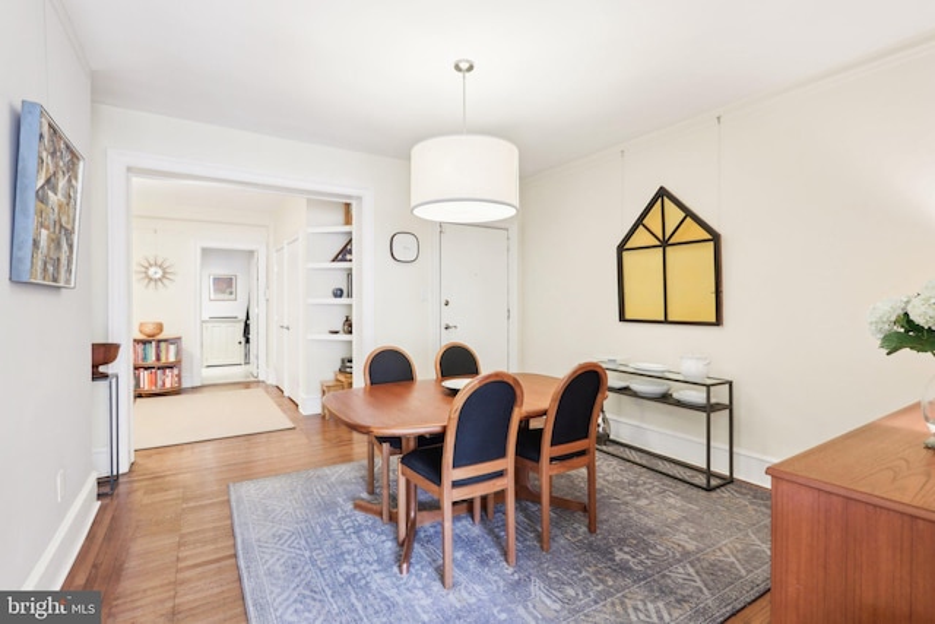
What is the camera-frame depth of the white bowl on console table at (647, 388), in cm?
330.5
